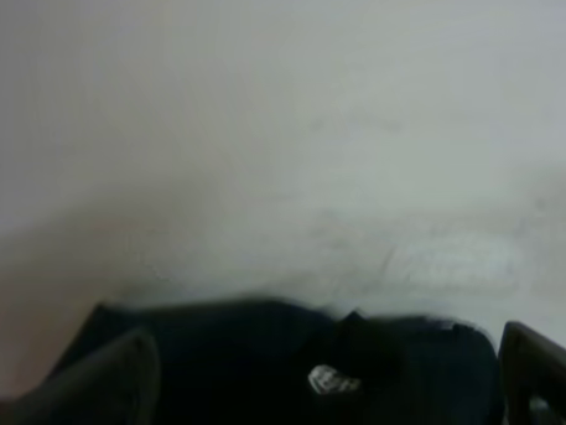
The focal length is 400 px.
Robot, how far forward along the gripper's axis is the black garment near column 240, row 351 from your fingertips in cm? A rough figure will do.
8 cm
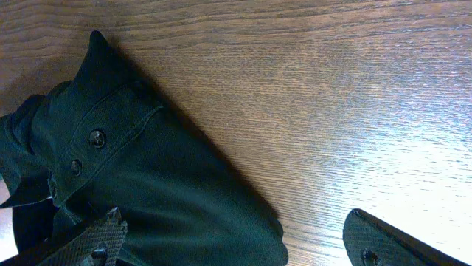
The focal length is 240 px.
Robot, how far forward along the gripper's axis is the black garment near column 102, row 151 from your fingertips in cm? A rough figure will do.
8 cm
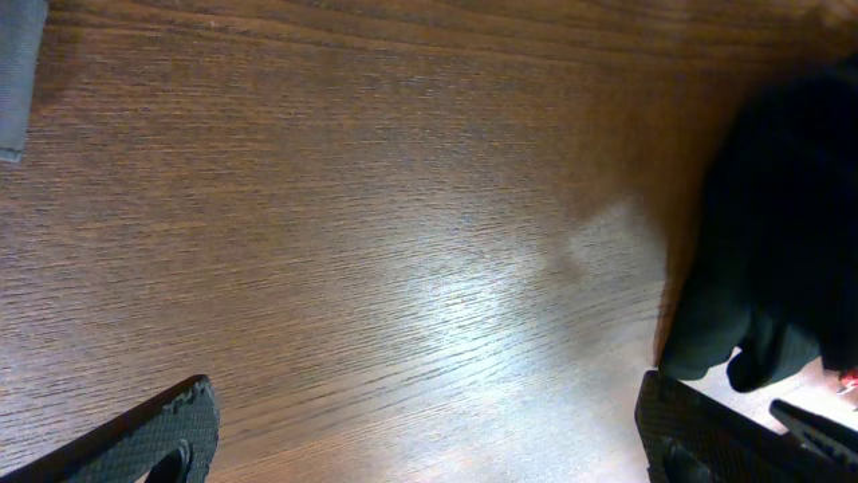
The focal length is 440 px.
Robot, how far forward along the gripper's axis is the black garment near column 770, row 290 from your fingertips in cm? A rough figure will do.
14 cm
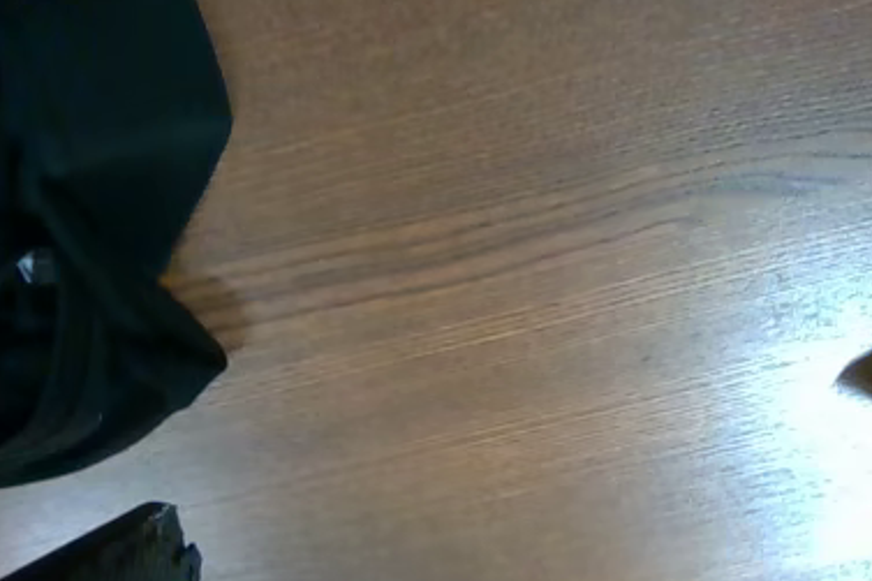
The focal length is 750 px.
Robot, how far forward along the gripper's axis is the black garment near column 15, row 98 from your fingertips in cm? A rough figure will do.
19 cm
